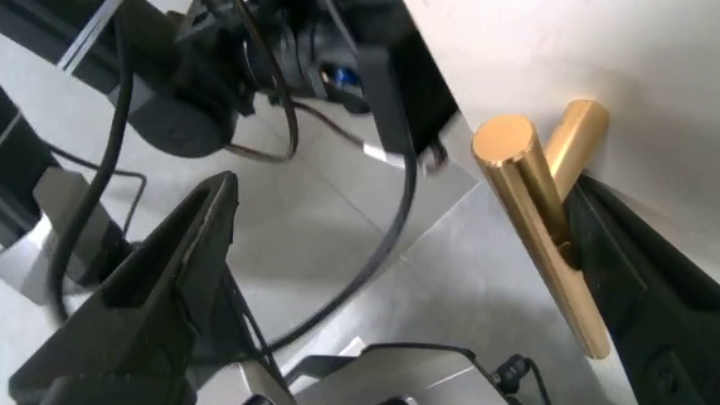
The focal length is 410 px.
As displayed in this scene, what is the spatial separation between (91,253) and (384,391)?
0.379 meters

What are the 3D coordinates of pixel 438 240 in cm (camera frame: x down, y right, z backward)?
(8.2, 17.0, -88.6)

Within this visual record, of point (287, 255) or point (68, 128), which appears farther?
point (287, 255)

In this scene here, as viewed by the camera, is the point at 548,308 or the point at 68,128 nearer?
the point at 68,128

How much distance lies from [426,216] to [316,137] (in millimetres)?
330

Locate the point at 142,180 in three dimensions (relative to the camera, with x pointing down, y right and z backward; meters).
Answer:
(-0.031, -0.304, -0.581)

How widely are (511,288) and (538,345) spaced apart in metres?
0.107

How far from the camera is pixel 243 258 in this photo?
0.727m

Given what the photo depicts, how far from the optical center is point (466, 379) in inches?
19.59

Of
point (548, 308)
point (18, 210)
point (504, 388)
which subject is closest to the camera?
point (18, 210)

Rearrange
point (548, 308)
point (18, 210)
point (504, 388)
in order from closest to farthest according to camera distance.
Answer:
1. point (18, 210)
2. point (504, 388)
3. point (548, 308)

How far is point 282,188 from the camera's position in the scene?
68.5 centimetres

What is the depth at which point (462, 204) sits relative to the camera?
89.1cm

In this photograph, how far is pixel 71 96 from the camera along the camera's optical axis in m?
0.499

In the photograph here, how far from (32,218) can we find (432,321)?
666 millimetres

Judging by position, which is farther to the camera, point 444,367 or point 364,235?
point 364,235

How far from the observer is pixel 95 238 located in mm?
399

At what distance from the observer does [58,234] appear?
14.04 inches

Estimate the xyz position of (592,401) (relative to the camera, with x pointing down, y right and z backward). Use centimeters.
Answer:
(30.1, 35.0, -61.7)

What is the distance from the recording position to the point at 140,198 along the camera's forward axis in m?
0.592

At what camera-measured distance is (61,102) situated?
501 millimetres

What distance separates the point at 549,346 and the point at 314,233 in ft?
1.466

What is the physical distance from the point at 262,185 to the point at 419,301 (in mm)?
405
